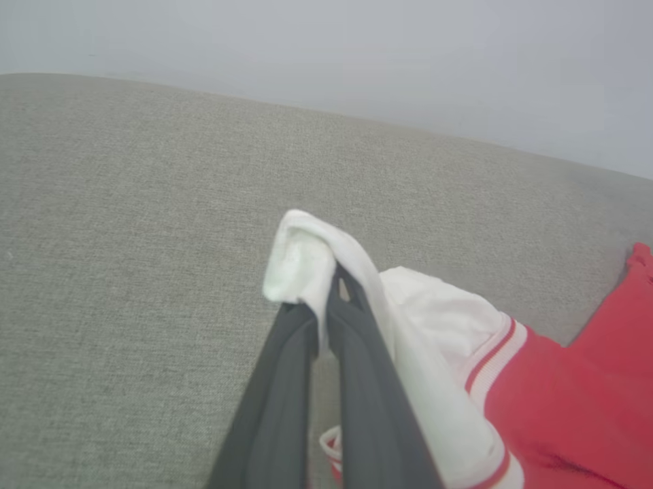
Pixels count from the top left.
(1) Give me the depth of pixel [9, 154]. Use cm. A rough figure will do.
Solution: approx. 26 cm
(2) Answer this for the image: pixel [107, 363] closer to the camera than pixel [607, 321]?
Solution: yes
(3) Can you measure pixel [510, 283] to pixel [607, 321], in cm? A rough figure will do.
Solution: approx. 8 cm
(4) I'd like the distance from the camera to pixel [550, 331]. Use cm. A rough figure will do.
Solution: approx. 23 cm
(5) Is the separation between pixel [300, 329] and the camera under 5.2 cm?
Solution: no
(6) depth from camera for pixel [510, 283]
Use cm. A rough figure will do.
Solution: approx. 25 cm
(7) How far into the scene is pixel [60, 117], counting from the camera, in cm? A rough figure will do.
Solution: approx. 30 cm
